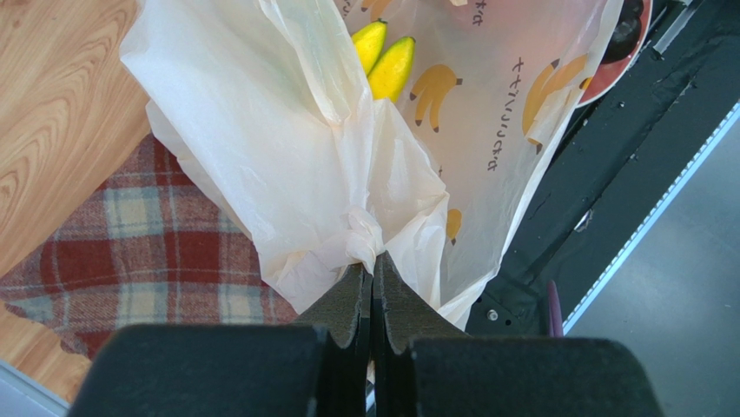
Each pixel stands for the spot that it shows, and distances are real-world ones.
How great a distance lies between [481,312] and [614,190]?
0.617ft

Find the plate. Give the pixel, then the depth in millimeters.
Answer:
(638, 39), 324 millimeters

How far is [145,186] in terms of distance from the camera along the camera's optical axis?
1.071 feet

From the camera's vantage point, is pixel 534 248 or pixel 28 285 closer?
pixel 28 285

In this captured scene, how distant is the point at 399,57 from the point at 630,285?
1.106ft

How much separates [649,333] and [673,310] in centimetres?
3.6

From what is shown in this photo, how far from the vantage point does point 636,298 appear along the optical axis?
398 mm

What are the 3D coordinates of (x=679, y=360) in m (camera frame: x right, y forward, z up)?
(0.332, 0.405, -0.162)

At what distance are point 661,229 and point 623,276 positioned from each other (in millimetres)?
64

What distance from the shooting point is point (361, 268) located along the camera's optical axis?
4.88 inches

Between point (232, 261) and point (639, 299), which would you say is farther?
point (639, 299)

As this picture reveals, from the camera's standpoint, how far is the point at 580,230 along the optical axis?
386mm

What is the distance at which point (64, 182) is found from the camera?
1.179ft

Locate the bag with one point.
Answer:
[287, 131]

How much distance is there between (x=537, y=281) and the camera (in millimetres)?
389

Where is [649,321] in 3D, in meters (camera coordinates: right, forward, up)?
(0.295, 0.401, -0.119)

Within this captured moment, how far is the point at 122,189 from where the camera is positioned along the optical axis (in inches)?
12.63

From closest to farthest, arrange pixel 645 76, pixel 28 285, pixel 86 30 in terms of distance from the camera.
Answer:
1. pixel 28 285
2. pixel 86 30
3. pixel 645 76

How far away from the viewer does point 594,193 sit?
0.388m
